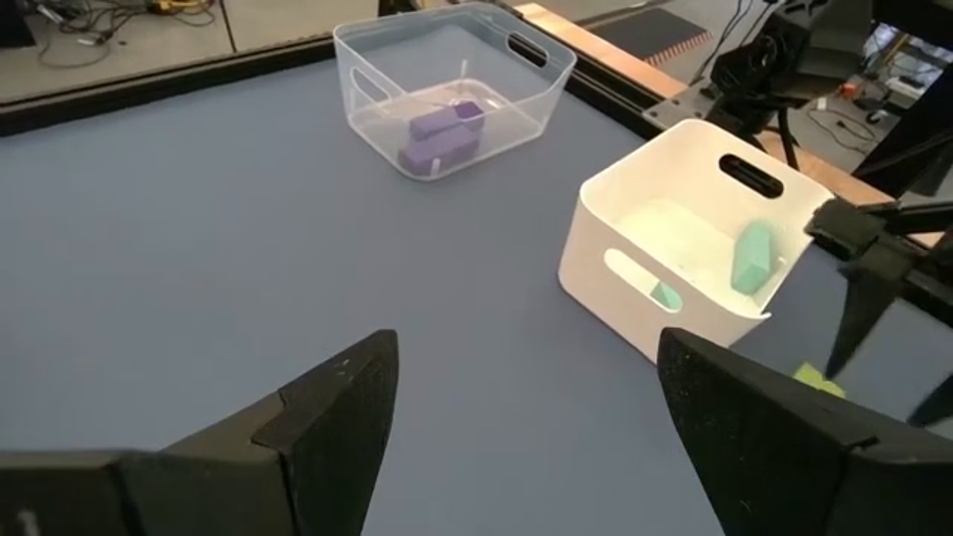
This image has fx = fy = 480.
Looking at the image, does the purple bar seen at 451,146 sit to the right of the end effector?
no

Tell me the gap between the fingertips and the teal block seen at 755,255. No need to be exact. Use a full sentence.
The distance from the fingertips to the teal block seen at 755,255 is 33 centimeters.

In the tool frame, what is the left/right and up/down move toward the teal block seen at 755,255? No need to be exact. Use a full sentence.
The in-plane displacement from the gripper axis to the teal block seen at 755,255 amounts to 20 centimeters to the right and 6 centimeters down.

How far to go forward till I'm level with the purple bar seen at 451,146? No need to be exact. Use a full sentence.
Along the gripper's pointing direction, the purple bar seen at 451,146 lies ahead of the fingertips by 32 centimeters.

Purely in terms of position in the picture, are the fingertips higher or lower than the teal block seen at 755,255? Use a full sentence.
In the picture, the fingertips appear lower than the teal block seen at 755,255.

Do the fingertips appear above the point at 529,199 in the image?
No.

